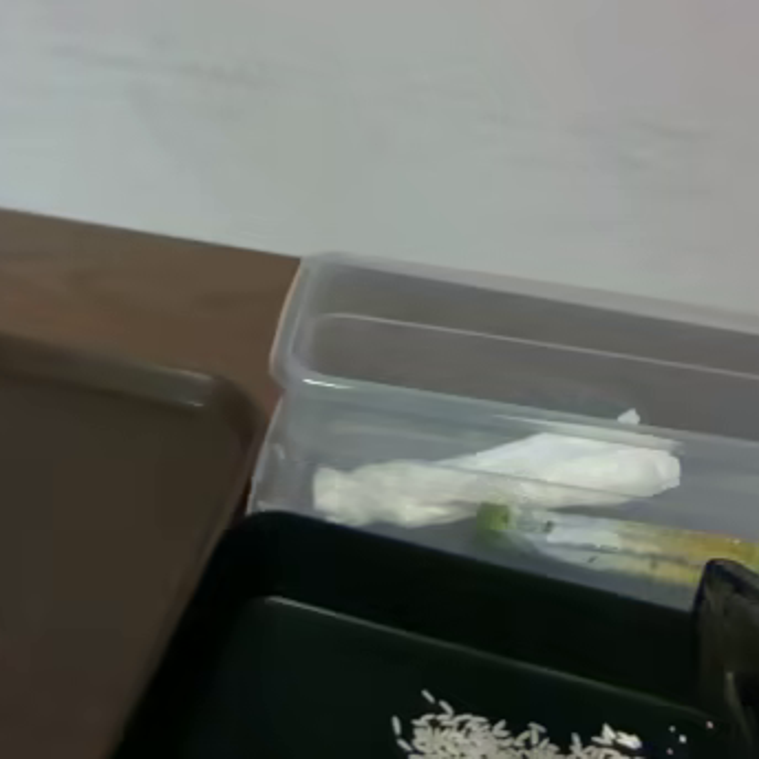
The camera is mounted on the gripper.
The fingertips would draw level with the black tray at (336, 607) after a forward move of 6.2 inches.
